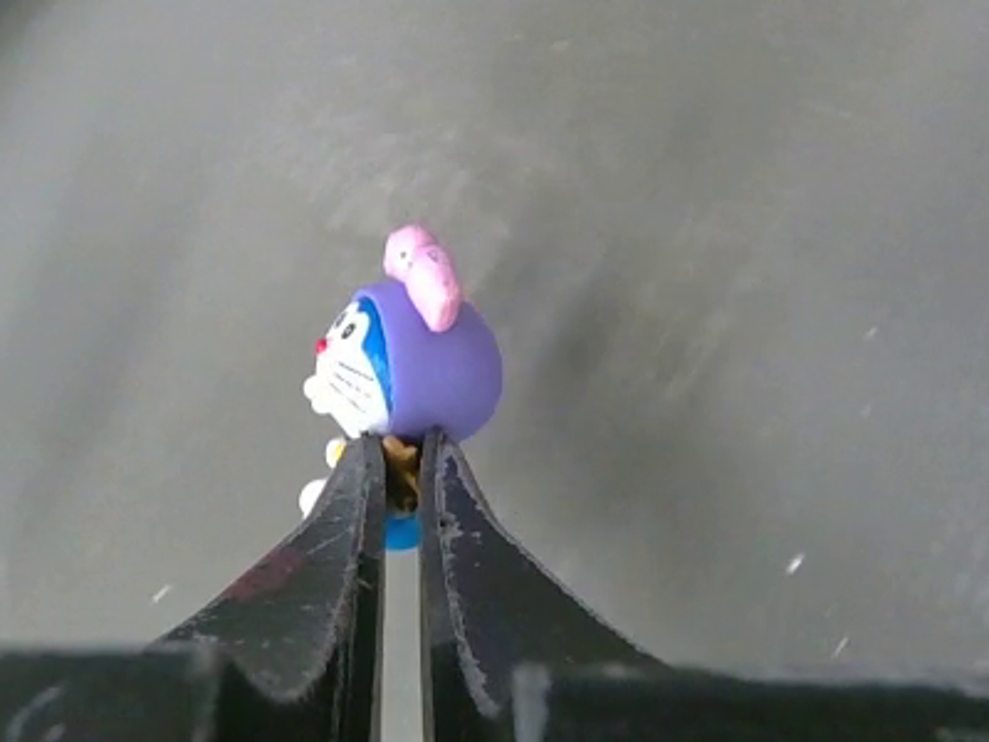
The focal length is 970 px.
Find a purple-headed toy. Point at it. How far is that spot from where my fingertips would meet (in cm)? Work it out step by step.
Where the fingertips would meet: pixel (410, 461), depth ≈ 14.9 cm
Purple-headed toy: pixel (411, 357), depth ≈ 14.1 cm
Forward = object depth − fingertip depth = 14.1 − 14.9 = -0.8 cm
Right of the fingertips ≈ 0.0 cm
Down from the fingertips ≈ -1.6 cm
Distance = √(forward² + right² + down²) = √((-0.8)² + 0.0² + (-1.6)²) = 1.8 cm
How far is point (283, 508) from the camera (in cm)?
21.6
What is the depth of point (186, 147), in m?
0.228
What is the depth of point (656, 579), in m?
0.185
